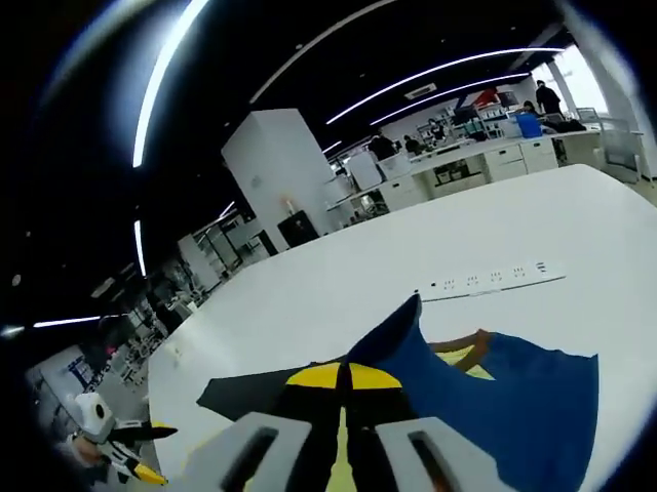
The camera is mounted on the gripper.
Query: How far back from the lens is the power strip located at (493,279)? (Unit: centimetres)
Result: Around 28 cm
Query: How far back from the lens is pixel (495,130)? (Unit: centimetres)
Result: Around 342 cm
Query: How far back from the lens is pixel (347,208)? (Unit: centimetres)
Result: Around 276 cm
